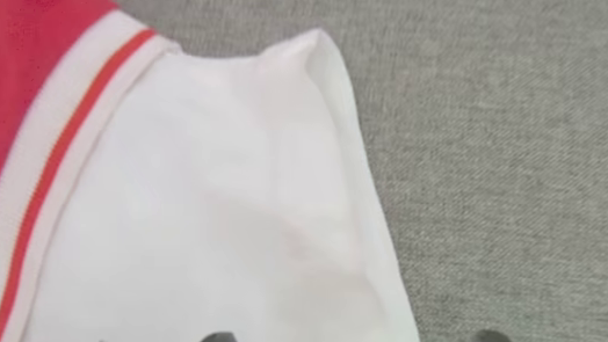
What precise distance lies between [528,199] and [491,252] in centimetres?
1.7

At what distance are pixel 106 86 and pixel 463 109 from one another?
92mm

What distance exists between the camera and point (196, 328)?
0.443ft

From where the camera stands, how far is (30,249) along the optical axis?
141 mm

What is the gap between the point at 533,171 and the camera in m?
0.147

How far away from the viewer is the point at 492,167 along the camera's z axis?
0.148 metres

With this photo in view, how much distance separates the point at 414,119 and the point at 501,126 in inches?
0.90

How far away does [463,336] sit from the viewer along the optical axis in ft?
0.441

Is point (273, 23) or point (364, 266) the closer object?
point (364, 266)

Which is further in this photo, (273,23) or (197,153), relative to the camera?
(273,23)

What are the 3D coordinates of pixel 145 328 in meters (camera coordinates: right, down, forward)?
(-0.038, 0.038, 0.136)

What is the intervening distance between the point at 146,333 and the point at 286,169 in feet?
0.169

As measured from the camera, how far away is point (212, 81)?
153 millimetres

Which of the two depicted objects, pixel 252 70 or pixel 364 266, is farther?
pixel 252 70

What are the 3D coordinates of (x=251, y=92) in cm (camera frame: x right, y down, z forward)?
(-1.3, -1.9, 15.1)

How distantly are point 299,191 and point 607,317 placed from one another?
81mm

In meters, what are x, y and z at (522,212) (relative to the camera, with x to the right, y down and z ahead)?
(0.056, 0.011, 0.144)

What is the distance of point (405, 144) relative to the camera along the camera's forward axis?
152mm

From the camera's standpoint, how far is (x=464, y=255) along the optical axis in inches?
5.55

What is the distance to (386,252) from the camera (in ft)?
0.448

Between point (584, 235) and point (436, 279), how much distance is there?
0.128 ft
